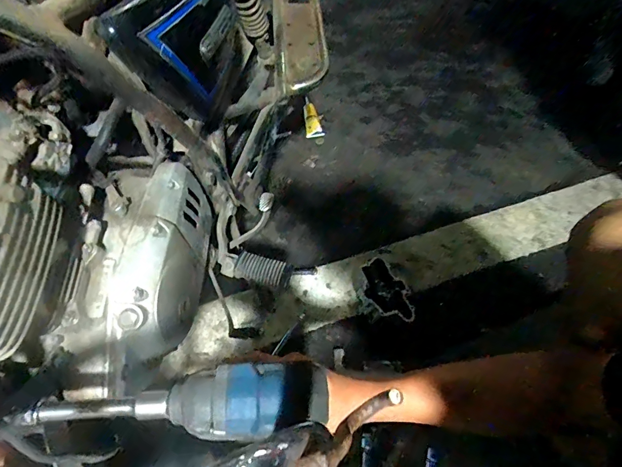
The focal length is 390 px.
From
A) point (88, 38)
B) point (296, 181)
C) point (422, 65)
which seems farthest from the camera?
point (296, 181)

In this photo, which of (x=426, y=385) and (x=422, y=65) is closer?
(x=426, y=385)

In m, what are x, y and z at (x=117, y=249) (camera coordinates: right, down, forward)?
(-0.220, 0.018, 0.442)

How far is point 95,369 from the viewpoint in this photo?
1.365 ft

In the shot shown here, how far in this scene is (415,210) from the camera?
1196mm

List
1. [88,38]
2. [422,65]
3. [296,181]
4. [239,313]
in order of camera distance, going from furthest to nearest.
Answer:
[296,181] > [422,65] > [239,313] > [88,38]

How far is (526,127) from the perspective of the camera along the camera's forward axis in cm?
102.8

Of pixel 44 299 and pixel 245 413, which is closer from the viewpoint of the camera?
pixel 245 413

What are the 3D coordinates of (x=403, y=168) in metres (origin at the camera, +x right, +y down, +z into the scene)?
(0.271, -0.191, 1.140)

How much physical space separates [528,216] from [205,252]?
36.29 inches

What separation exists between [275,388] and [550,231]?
1015 millimetres

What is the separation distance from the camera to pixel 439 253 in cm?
99.4

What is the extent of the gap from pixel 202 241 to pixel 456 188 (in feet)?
2.818

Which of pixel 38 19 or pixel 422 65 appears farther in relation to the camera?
pixel 422 65

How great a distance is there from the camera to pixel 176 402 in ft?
1.082

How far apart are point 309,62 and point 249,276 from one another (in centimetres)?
42.8

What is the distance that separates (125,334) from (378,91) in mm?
1063

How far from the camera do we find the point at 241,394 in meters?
0.320

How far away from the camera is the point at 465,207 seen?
1224 mm

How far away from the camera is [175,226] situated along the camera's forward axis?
48.7cm

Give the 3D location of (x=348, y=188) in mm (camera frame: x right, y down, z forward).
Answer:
(113, -135, 1176)

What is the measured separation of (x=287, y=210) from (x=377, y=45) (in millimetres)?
513

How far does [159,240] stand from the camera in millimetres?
460
